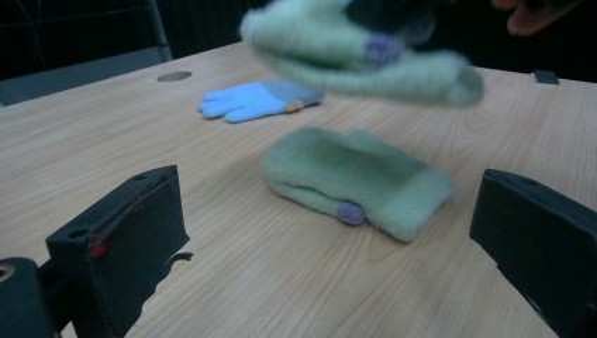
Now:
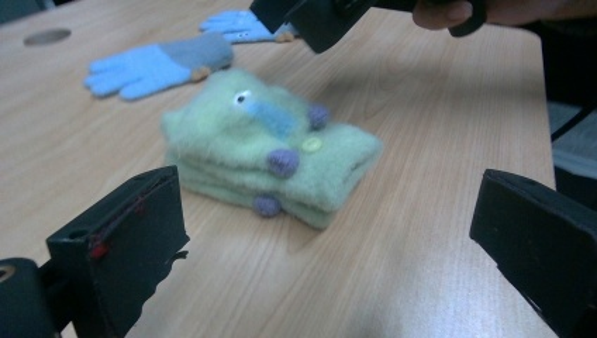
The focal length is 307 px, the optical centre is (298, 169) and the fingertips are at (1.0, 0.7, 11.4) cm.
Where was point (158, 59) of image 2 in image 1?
[259, 93]
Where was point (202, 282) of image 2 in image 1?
[282, 274]
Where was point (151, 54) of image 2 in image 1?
[254, 89]
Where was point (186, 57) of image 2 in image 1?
[283, 92]
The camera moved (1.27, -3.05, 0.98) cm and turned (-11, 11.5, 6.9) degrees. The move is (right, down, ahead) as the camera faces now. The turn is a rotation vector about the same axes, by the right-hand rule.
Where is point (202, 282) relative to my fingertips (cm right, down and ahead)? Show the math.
In image 1: (282, 274)
Lens distortion: small
With the camera's turn undone = (282, 274) rotated by (11, -11.5, -6.9) degrees = (230, 218)
Shift in y = 218 − 282 = -64 px
Pixels from centre = 218 − 169 = 49 px
Depth = (focal length × move down − pixels from centre × move ahead) ÷ shift = (307 × (-3.05) − 49 × 0.98) ÷ (-64) = (-936.35 − 48.02) ÷ (-64) = -984.37 ÷ (-64) = 15.4 cm
Right of the camera = (x − centre x) × depth ÷ focal length = (202 − 298) × 15.4 ÷ 307 = -4.8 cm
Down from the camera = (y − centre y) × depth ÷ focal length = (282 − 169) × 15.4 ÷ 307 = 5.7 cm
From the fingertips = (right, down, depth) − fingertips = (-4.8, 5.7, 15.4) − (1.0, 0.7, 11.4) = (-5.8, 5.0, 4.0) cm
Between the fingers? no
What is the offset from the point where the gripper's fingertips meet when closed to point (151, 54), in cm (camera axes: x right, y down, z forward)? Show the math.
In image 1: (254, 89)
Lens distortion: small
With the camera's turn undone = (254, 89) rotated by (11, -11.5, -6.9) degrees = (168, 26)
Shift in y = 26 − 54 = -28 px
Pixels from centre = 26 − 169 = -143 px
Depth = (focal length × move down − pixels from centre × move ahead) ÷ shift = (307 × (-3.05) − (-143) × 0.98) ÷ (-28) = (-936.35 − (-140.14)) ÷ (-28) = -796.21 ÷ (-28) = 28.4 cm
Right of the camera ≈ -13.8 cm
Down from the camera ≈ -10.8 cm
From the fingertips = (right, down, depth) − fingertips = (-13.8, -10.8, 28.4) − (1.0, 0.7, 11.4) = (-14.8, -11.5, 17.0) cm
Between the fingers? no
